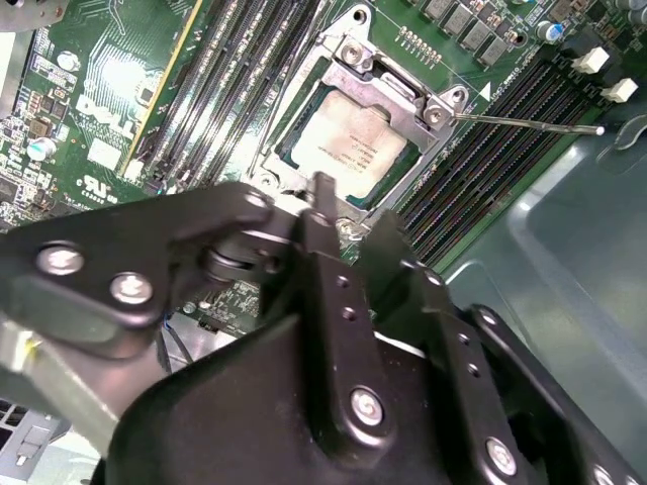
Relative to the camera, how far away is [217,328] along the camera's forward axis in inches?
9.93

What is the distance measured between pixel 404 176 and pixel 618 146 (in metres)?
0.094

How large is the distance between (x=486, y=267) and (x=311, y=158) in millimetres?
107

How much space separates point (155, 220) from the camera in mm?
87

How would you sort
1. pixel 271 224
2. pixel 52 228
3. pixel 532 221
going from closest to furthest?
pixel 52 228 < pixel 271 224 < pixel 532 221

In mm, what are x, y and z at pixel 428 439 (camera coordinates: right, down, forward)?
(20, 38, 76)

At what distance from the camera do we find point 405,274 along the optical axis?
4.90 inches

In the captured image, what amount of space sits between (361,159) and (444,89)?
0.048 meters

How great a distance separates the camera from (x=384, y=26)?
0.165 metres

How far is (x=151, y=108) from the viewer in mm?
149

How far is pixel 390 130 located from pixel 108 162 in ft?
0.446

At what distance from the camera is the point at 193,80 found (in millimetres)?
172

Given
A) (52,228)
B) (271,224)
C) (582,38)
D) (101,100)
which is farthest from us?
(101,100)

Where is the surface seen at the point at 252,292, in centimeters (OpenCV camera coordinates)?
(-4.2, 3.2, 23.9)

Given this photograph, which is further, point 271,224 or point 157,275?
point 271,224

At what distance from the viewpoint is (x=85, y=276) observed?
0.067 m

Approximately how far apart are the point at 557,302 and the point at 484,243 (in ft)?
0.191

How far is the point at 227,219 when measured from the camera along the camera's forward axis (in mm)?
101

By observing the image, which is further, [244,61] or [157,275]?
[244,61]

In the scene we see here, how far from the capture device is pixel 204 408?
61 mm

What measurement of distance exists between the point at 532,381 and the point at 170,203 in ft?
0.329

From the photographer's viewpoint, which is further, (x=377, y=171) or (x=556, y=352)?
(x=377, y=171)

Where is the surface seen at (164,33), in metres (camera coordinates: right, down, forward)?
(-0.066, -0.085, 0.165)
